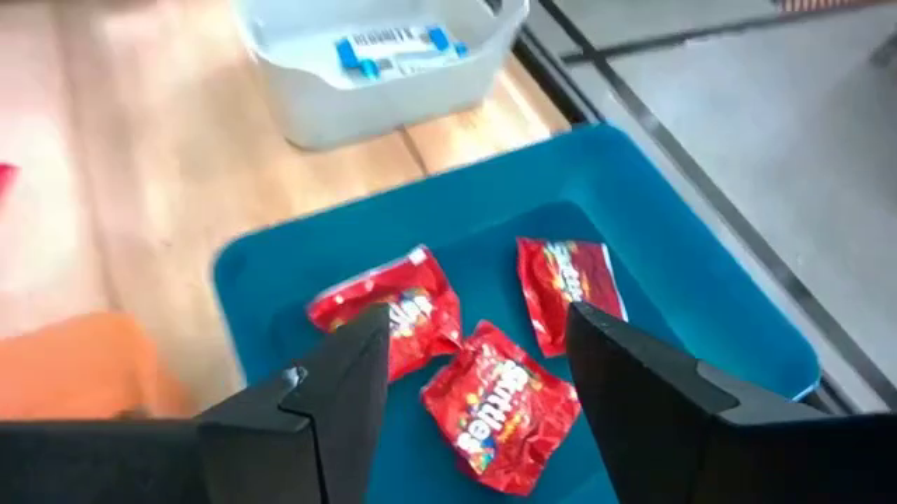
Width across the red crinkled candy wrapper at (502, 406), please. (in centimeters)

approx. 7.1 cm

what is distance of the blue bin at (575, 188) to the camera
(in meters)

approx. 0.329 m

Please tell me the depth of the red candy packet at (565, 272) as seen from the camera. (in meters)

approx. 0.293 m

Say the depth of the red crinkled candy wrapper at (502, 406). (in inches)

approx. 9.6 in

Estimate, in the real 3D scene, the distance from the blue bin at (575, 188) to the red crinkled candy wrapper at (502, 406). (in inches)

approx. 6.5 in

